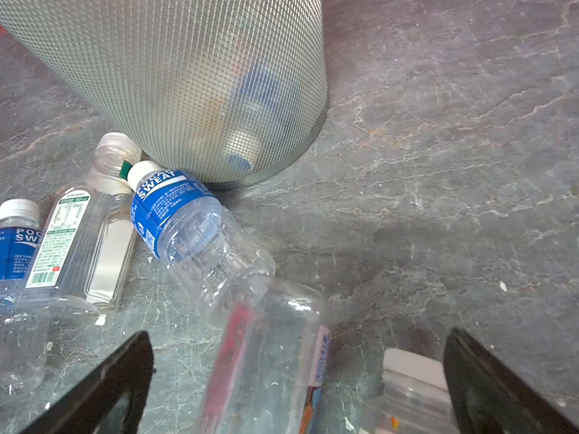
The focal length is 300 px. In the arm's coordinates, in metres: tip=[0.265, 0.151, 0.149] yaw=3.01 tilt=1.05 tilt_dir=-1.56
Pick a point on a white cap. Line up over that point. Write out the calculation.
White cap: pixel (13, 207)
Spot straight below the gripper: (339, 366)
Gap right in the image ≈ -0.296 m
Gap up in the image ≈ 0.125 m
Image right, in the arm's axes = (cos(yaw), sin(yaw)) = (cos(3.01), sin(3.01)) = (-0.991, 0.131)
Image up, in the arm's axes = (-sin(yaw), cos(yaw)) = (-0.131, -0.991)
Move = gap right * image right + gap up * image up = -0.296 * (-0.991, 0.131) + 0.125 * (-0.131, -0.991) = (0.277, -0.163) m
New position = tip + move = (0.265, 0.151) + (0.277, -0.163) = (0.542, -0.012) m
Distance to move = sqrt(0.277^2 + (-0.163)^2) = 0.321 m
Lined up before the move (within 0.02 m)? 0.321 >= 0.02, so no
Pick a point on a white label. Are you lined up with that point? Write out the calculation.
White label: pixel (69, 209)
Spot straight below the gripper: (339, 366)
Gap right in the image ≈ -0.210 m
Gap up in the image ≈ 0.107 m
Image right, in the arm's axes = (cos(yaw), sin(yaw)) = (cos(3.01), sin(3.01)) = (-0.991, 0.131)
Image up, in the arm's axes = (-sin(yaw), cos(yaw)) = (-0.131, -0.991)
Move = gap right * image right + gap up * image up = -0.210 * (-0.991, 0.131) + 0.107 * (-0.131, -0.991) = (0.194, -0.134) m
New position = tip + move = (0.265, 0.151) + (0.194, -0.134) = (0.459, 0.017) m
Distance to move = sqrt(0.194^2 + (-0.134)^2) = 0.236 m
Lined up (within 0.02 m)? 0.236 >= 0.02, so no
